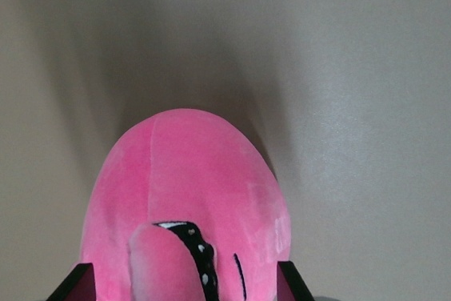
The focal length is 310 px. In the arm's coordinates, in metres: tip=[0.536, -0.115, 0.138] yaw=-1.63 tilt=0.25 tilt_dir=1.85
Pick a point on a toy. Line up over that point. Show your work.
Toy: at (189, 186)
Where the gripper would land: (186, 267)
Error right in the picture ≈ -0.004 m
Error up in the picture ≈ 0.037 m
Picture right, in the arm's axes = (cos(yaw), sin(yaw)) = (cos(-1.63), sin(-1.63)) = (-0.059, -0.998)
Picture up, in the arm's axes = (-sin(yaw), cos(yaw)) = (0.998, -0.059)
Move = error right × picture right + error up × picture up = -0.004 × (-0.059, -0.998) + 0.037 × (0.998, -0.059) = (0.037, 0.002) m
Goal = tip + move = (0.536, -0.115) + (0.037, 0.002) = (0.573, -0.113) m
Distance to move = √(0.037² + 0.002²) = 0.037 m
Lined up before moving (within 0.02 m)? 0.037 ≥ 0.02, so no
